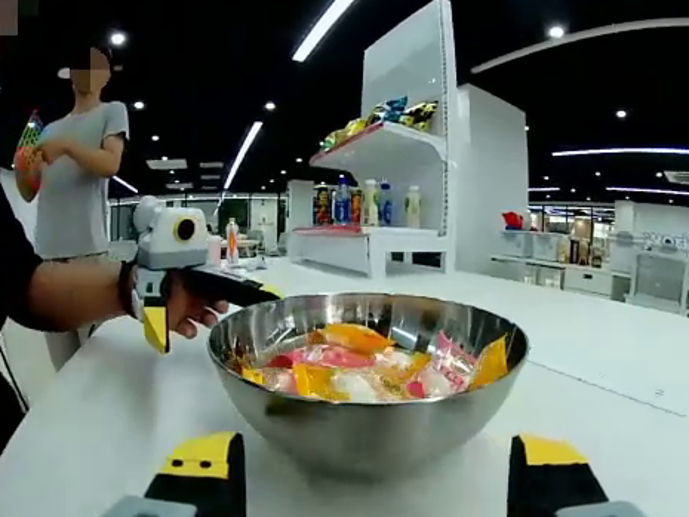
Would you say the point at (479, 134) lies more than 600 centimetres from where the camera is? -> no
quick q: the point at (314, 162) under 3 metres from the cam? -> yes
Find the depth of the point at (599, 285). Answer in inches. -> 64.1 inches
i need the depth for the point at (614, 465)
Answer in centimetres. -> 11.7 centimetres
